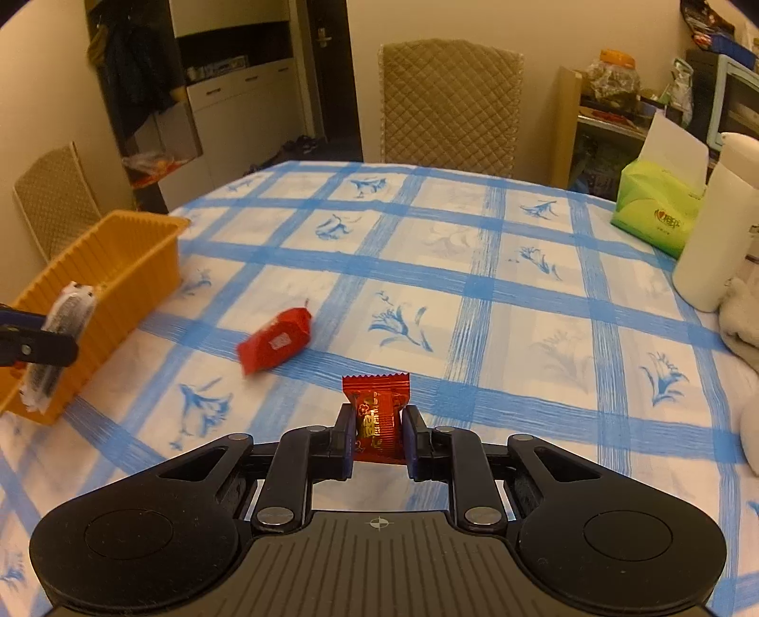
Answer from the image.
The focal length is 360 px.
Prompt: Using the wrist camera's axes, express the position of the small red candy located at <285, 335> relative to the large red packet located at <378, 399> as left/right, up/down and forward/back distances. Measure in millimetres. Positive means right and down and forward. Answer in JSON.
Response: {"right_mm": -65, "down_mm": -24, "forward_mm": 100}

Prompt: Would a finger opening of 63 millimetres be wide enough for the small red candy? Answer in JSON.
Response: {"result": true}

